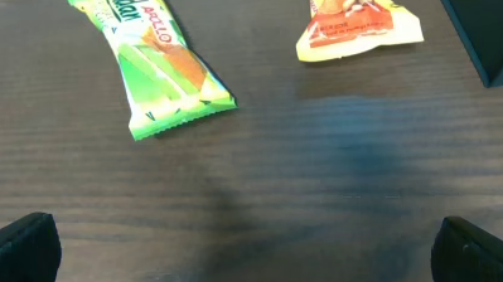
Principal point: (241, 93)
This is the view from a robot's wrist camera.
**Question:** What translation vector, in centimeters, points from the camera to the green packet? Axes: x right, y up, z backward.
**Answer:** [-3.4, 0.1, -21.2]

